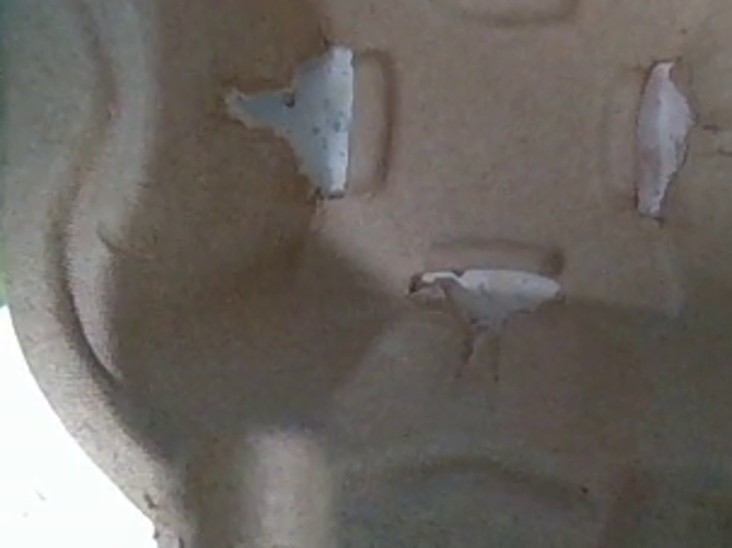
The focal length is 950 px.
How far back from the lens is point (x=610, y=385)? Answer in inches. 4.5
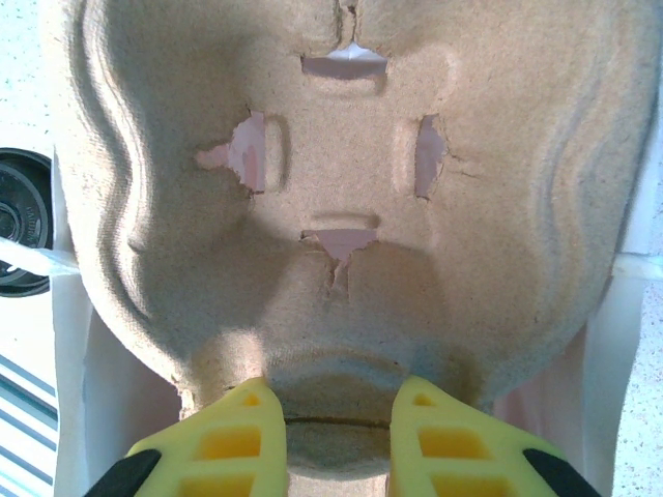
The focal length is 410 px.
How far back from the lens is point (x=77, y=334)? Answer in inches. 5.2
